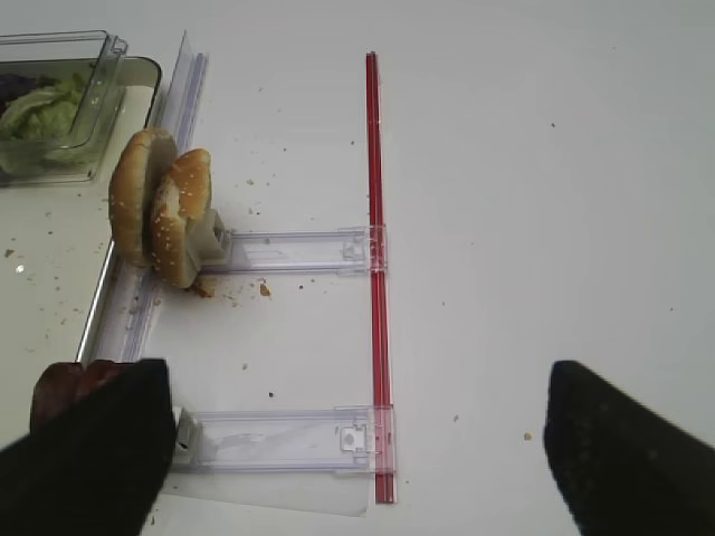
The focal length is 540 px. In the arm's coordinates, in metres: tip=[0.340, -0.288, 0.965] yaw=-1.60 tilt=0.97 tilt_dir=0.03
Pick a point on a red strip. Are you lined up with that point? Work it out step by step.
Red strip: at (381, 363)
Where the gripper would land if lowered straight down: (388, 531)
Offset right in the image: about -0.002 m
Offset up in the image: about 0.097 m
Image right, in the arm's axes = (cos(yaw), sin(yaw)) = (cos(-1.60), sin(-1.60)) = (-0.029, -1.000)
Image up, in the arm's axes = (-sin(yaw), cos(yaw)) = (1.000, -0.029)
Move = offset right * image right + offset up * image up = -0.002 * (-0.029, -1.000) + 0.097 * (1.000, -0.029) = (0.097, -0.001) m
Target = tip + move = (0.340, -0.288) + (0.097, -0.001) = (0.437, -0.289) m
Length of the move = sqrt(0.097^2 + (-0.001)^2) = 0.097 m
Lined up (within 0.02 m)? 0.097 >= 0.02, so no
